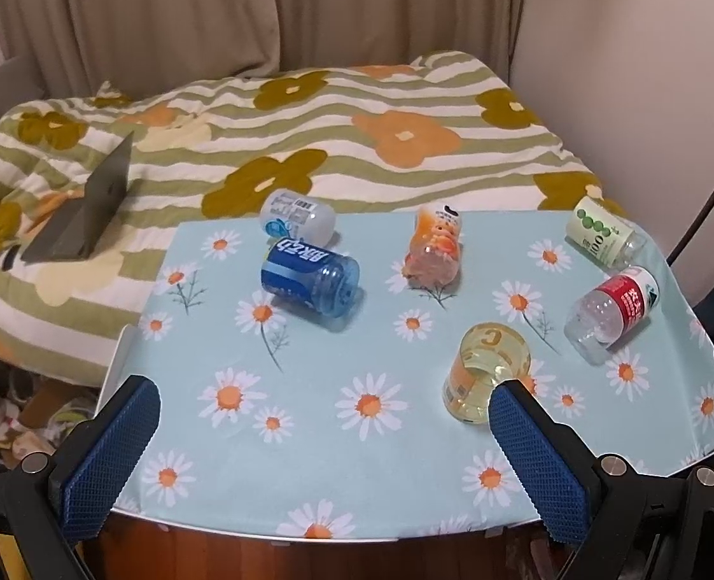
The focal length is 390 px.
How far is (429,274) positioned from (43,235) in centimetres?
96.9

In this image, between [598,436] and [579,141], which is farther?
[579,141]

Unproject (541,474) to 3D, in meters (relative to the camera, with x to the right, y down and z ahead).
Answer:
(0.046, 0.046, 0.081)

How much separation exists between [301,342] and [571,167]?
776mm

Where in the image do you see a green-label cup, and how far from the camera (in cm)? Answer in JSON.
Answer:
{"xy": [606, 232], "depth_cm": 42.5}

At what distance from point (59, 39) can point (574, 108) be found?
2008mm

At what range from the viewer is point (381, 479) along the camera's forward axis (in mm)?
309

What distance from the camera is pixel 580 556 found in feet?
0.160

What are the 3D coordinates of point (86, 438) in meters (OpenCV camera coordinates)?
(-0.062, 0.036, 0.071)

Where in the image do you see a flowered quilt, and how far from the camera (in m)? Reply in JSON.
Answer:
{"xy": [329, 132], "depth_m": 0.946}

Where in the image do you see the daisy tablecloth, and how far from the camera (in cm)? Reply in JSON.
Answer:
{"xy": [329, 452], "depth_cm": 32.5}

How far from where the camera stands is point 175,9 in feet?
3.639

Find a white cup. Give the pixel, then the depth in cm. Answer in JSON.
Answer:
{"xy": [298, 216], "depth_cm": 44.0}

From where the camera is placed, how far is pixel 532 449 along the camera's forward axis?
0.286 feet

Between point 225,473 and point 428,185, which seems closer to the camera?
point 225,473

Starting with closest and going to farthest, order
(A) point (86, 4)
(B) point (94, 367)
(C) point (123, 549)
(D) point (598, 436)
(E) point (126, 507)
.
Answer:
(E) point (126, 507)
(D) point (598, 436)
(B) point (94, 367)
(C) point (123, 549)
(A) point (86, 4)

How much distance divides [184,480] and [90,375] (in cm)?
62.1

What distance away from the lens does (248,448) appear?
0.325 meters

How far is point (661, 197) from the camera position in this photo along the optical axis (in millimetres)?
743

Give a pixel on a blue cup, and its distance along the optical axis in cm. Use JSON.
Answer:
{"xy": [309, 277], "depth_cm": 38.0}

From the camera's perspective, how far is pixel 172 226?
791 millimetres

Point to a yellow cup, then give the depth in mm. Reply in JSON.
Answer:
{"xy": [484, 372], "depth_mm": 288}

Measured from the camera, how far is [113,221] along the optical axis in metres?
0.835
